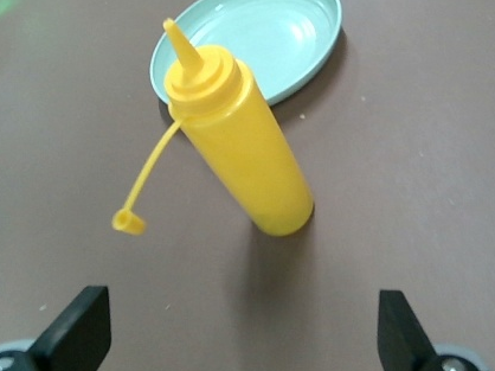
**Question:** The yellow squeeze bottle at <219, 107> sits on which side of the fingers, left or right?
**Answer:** Left

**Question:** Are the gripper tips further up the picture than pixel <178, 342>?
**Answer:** Yes

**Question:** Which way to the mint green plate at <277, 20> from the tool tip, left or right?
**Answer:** Right

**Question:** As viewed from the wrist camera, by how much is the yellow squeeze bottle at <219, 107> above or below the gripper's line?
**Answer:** 6.5cm up

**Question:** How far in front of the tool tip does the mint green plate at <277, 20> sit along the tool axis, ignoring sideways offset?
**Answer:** 33.0cm

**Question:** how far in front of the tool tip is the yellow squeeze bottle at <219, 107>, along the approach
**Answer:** 6.7cm

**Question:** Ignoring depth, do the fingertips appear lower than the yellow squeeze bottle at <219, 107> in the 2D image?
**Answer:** Yes

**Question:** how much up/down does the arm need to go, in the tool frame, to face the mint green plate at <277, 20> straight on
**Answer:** 13.8cm up

